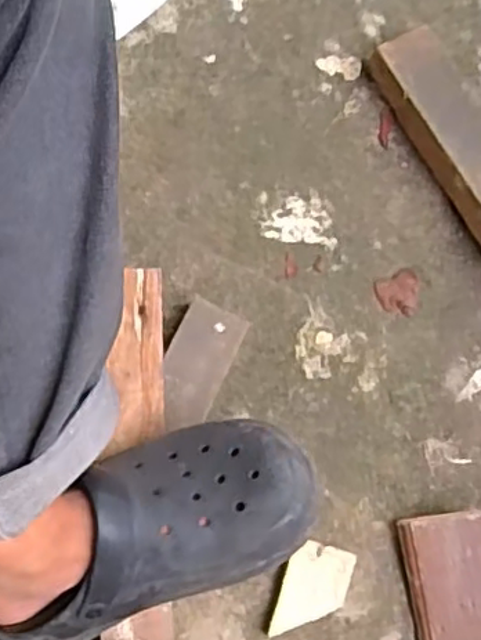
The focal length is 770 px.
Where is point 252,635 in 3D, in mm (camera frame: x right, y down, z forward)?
(7, 275, 678)

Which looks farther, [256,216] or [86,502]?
[256,216]

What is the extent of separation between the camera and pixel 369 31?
2.718 feet

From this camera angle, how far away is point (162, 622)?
61.5cm

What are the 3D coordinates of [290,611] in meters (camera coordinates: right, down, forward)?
(0.040, 0.249, 0.669)

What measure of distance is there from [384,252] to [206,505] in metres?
0.34

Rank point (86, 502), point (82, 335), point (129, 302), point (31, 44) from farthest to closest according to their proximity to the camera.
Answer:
1. point (129, 302)
2. point (86, 502)
3. point (82, 335)
4. point (31, 44)

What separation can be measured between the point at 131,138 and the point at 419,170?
0.29 m

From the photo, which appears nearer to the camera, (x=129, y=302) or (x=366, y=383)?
(x=129, y=302)

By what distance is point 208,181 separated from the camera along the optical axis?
0.76 metres

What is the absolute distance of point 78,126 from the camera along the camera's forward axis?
41.2 cm

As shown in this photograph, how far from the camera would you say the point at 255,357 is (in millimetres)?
736

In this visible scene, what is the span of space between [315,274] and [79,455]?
1.128 ft

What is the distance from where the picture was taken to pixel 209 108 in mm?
785

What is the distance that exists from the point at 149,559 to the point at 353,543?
0.24 metres

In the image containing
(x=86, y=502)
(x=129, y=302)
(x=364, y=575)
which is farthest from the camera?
(x=364, y=575)

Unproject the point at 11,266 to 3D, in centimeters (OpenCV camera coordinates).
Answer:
(-12.6, -2.9, 41.0)

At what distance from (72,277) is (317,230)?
0.36 m

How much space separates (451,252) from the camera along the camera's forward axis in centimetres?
78.3

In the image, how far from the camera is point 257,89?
79.2 cm

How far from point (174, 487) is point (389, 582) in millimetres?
271

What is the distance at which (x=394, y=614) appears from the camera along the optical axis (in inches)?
27.72

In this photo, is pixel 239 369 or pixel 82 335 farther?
pixel 239 369
